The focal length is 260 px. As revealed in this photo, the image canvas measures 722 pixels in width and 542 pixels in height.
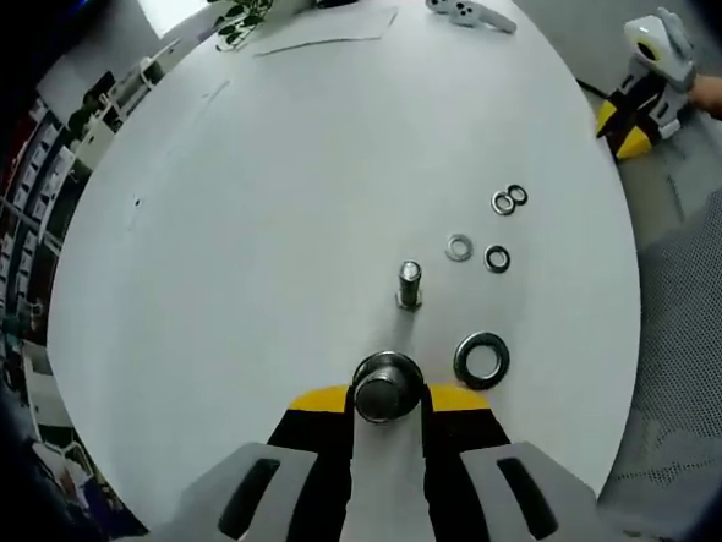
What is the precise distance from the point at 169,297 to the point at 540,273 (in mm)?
315

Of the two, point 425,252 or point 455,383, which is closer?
point 455,383

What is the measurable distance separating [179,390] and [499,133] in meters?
0.374

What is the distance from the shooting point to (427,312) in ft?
0.517

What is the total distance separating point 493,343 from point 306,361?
0.122 metres

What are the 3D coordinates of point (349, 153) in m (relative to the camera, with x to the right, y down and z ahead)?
(-0.011, -0.101, 0.206)

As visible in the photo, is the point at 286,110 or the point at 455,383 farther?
the point at 286,110

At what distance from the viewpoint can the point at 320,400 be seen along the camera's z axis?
0.091 m

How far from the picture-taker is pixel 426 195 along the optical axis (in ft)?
0.597

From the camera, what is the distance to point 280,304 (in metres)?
0.176

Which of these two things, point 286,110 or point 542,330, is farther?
point 286,110

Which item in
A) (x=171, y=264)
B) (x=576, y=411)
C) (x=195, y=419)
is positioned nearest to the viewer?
(x=576, y=411)

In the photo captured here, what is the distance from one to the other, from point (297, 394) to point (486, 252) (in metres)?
0.160

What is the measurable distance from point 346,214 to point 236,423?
182 mm

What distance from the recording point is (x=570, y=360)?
0.421 ft

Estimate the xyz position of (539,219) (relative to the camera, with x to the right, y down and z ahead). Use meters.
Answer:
(0.135, -0.040, 0.161)

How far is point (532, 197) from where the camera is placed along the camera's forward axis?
0.167 metres

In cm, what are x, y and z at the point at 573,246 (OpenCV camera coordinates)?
(16.4, -2.0, 15.0)

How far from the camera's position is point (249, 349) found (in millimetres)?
170

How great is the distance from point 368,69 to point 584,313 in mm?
344

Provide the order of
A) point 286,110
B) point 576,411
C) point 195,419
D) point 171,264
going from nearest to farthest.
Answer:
1. point 576,411
2. point 195,419
3. point 171,264
4. point 286,110

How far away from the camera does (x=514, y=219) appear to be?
165mm

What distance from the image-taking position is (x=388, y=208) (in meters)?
0.183
